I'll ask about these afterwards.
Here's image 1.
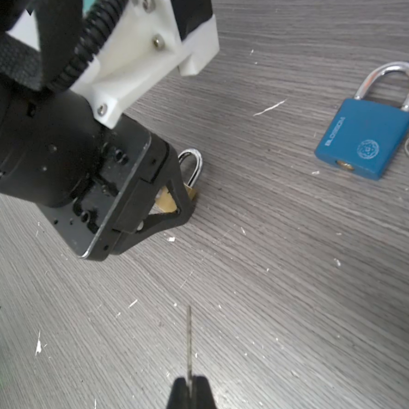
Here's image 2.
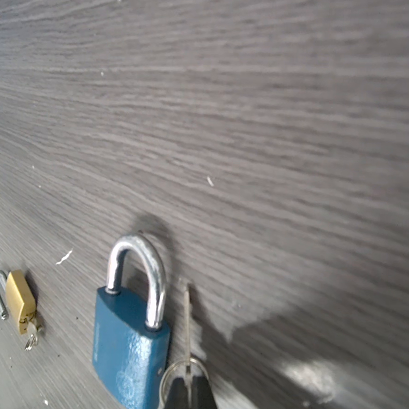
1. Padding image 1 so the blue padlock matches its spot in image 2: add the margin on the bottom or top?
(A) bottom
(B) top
B
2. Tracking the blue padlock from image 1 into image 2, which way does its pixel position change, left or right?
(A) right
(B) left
B
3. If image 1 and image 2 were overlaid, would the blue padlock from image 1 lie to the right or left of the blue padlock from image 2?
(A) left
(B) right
B
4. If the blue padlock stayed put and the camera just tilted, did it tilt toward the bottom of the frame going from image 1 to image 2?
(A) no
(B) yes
A
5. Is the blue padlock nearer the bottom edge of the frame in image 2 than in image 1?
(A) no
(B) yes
B
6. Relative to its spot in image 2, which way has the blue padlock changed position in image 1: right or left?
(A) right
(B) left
A
